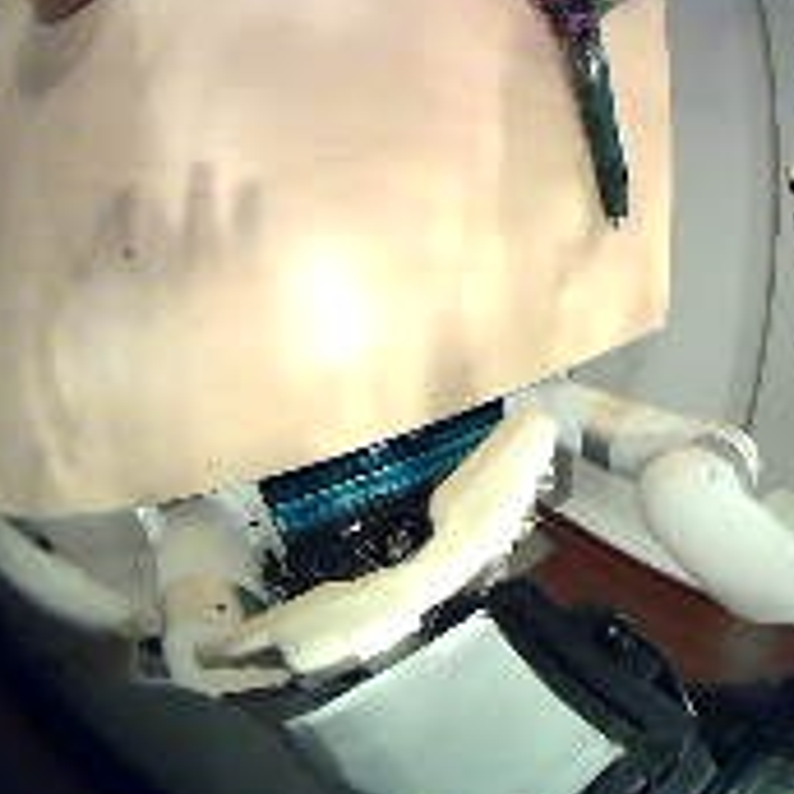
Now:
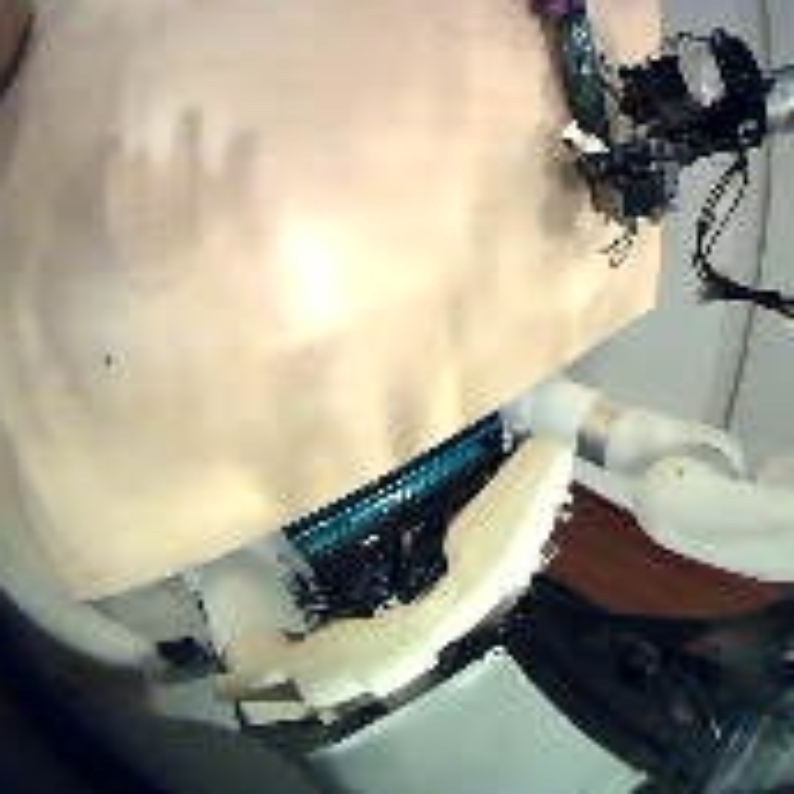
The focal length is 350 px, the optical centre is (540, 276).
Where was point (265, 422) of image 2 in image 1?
[263, 359]
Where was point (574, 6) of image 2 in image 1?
[587, 25]
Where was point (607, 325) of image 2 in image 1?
[613, 332]
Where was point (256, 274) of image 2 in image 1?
[282, 210]
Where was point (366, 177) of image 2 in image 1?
[394, 144]
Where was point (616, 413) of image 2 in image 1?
[621, 411]
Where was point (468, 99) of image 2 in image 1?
[489, 94]
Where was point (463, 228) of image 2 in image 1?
[477, 207]
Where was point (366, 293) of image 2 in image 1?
[381, 249]
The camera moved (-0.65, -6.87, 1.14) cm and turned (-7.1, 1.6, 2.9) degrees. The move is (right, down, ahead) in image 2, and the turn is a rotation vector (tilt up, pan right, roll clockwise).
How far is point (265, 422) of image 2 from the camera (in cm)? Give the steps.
In image 1: (263, 359)
Lens distortion: too large to triangulate
Estimated depth: about 22.4 cm
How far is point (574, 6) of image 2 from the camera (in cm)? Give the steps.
In image 1: (587, 25)
Lens distortion: too large to triangulate
Estimated depth: about 36.4 cm
